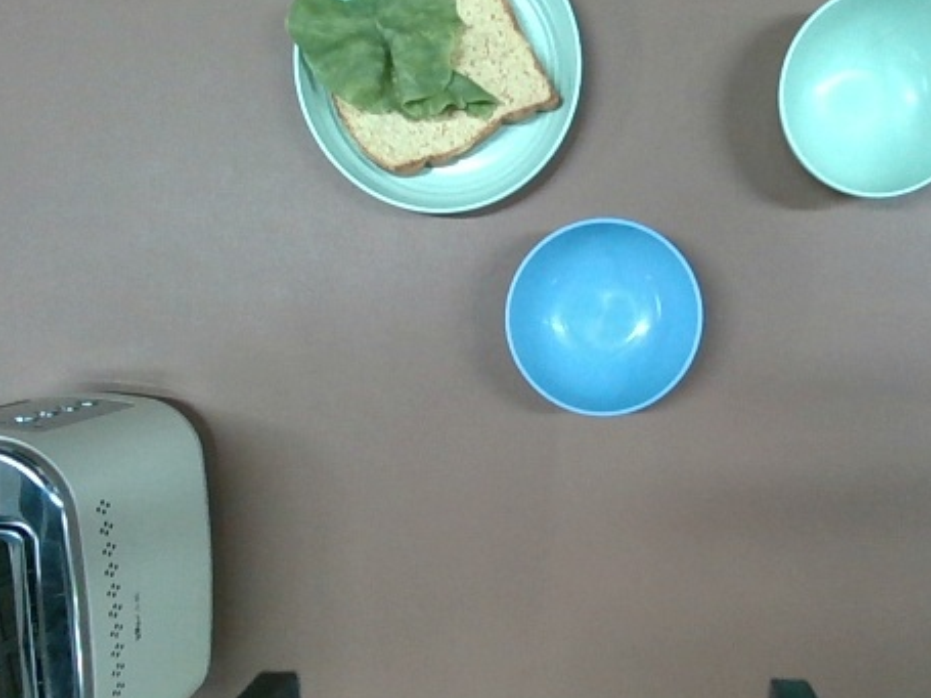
Who's closer to the camera, the blue bowl or the toaster? Tell me briefly. Between the blue bowl and the toaster, the lens is nearest to the toaster.
Could a parallel gripper set to 7 centimetres close around the blue bowl? no
